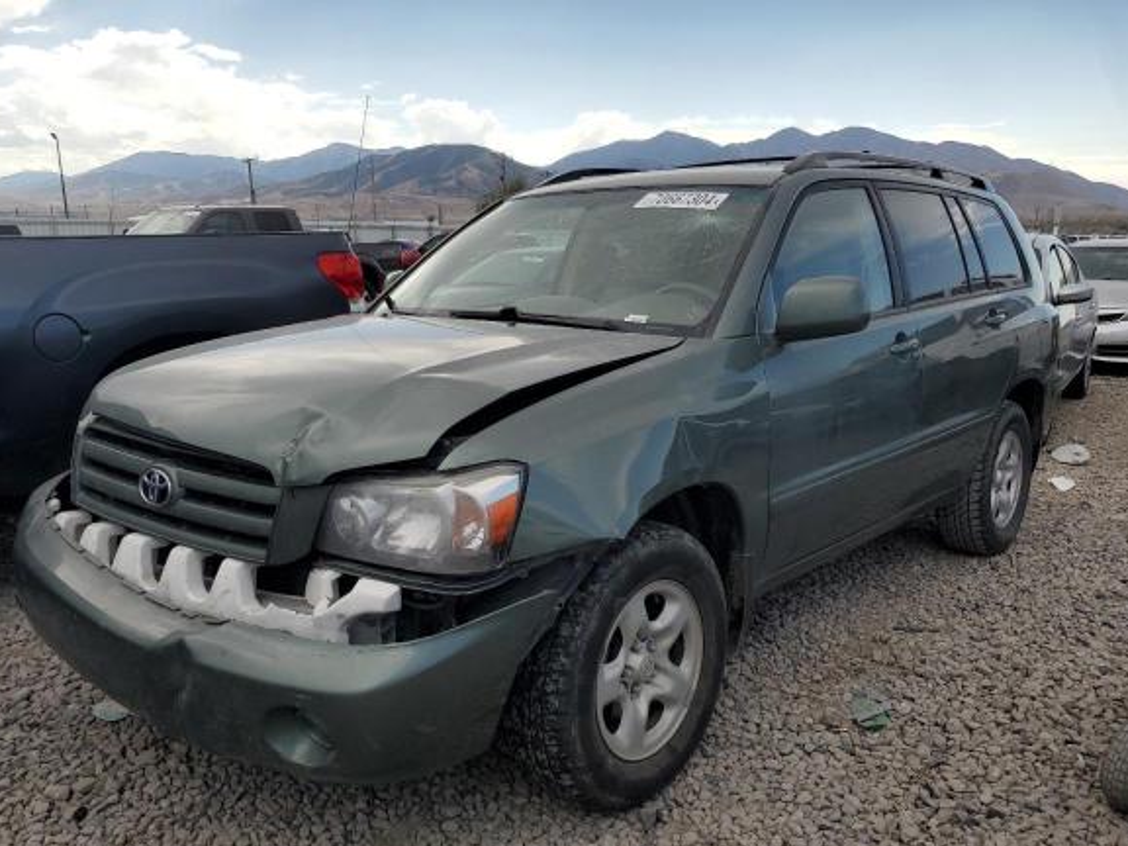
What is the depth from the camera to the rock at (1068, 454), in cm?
710.9
